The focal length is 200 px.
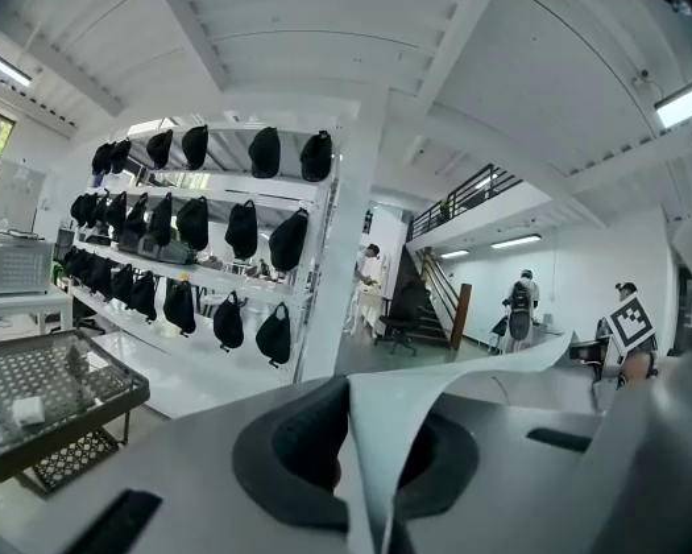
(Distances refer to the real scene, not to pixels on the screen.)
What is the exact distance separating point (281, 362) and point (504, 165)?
2518mm

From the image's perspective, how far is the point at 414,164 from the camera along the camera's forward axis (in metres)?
6.90

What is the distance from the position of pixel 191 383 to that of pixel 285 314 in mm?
1117

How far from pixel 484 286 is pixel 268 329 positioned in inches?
207.43

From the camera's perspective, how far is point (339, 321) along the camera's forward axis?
1348 mm

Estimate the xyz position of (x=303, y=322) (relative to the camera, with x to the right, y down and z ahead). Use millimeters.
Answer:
(-300, 324, 1377)

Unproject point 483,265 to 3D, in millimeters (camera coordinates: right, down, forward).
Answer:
(3556, -304, 4608)

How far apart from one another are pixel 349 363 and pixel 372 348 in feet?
2.36

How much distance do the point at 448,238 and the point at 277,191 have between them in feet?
16.39

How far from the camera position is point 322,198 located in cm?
86.2

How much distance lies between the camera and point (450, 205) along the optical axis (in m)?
4.91

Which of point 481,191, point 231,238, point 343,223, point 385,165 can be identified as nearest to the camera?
point 231,238

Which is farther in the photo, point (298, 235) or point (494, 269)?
point (494, 269)

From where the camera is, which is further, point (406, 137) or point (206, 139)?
point (406, 137)

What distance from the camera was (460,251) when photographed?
16.999 feet

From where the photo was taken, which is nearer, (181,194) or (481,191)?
(181,194)

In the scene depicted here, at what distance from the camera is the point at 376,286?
3932 mm

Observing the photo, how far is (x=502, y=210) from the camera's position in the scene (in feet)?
8.99

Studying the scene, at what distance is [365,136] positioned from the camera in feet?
4.50

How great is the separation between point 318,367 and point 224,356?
646mm

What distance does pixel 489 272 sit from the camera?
170.85 inches

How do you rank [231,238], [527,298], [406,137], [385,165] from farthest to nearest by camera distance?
1. [385,165]
2. [406,137]
3. [527,298]
4. [231,238]

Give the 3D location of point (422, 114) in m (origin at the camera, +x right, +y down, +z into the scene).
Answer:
(0.667, -1.423, 1.405)
